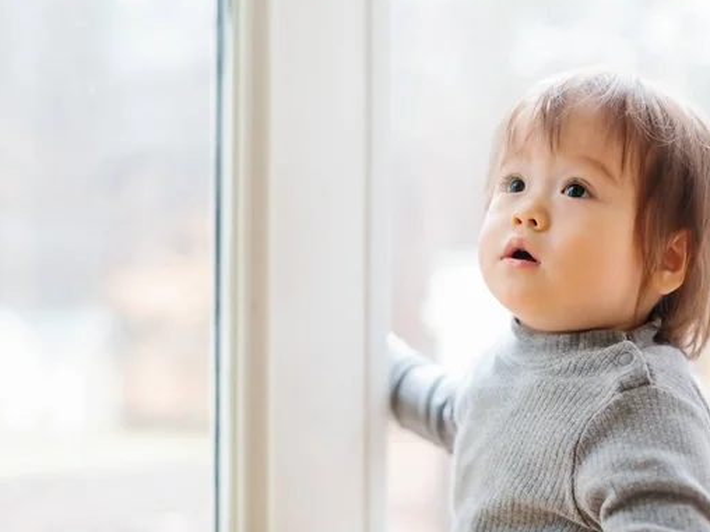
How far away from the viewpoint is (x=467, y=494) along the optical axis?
0.79 metres

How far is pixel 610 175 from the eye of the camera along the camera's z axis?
2.44ft

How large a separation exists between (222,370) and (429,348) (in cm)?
31

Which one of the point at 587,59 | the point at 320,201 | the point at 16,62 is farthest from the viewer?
the point at 587,59

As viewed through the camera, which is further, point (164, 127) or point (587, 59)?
point (587, 59)

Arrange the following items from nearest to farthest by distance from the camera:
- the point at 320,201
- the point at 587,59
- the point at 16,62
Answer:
the point at 16,62, the point at 320,201, the point at 587,59

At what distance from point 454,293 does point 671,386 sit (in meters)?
0.37

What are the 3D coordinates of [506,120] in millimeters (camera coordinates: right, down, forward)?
(122, -117, 811)

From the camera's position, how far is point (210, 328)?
79 centimetres

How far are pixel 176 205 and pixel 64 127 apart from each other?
0.35ft

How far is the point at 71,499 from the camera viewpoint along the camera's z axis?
712 millimetres

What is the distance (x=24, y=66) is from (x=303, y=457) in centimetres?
35

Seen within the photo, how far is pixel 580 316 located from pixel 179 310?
306 mm

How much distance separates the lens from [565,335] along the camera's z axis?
0.77 m

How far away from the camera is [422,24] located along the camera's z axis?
1.01m

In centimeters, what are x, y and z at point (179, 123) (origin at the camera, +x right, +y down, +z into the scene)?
(-13, -11, 77)

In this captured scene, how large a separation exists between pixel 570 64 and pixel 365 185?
0.39 m

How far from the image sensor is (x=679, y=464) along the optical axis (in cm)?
65

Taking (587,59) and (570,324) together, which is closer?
(570,324)

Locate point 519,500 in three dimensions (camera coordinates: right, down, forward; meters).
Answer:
(0.12, 0.17, 0.73)

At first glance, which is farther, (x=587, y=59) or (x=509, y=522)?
(x=587, y=59)

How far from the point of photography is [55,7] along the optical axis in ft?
2.27

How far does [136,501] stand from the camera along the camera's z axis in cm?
76
